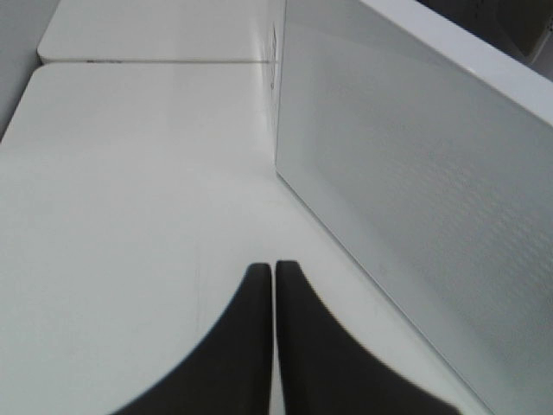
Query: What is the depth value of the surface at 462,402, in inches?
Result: 14.1 in.
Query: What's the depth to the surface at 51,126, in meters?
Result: 0.567 m.
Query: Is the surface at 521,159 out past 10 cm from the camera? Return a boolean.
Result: True
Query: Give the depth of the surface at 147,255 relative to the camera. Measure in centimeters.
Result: 44.5 cm.
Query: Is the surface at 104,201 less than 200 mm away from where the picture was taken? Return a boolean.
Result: False
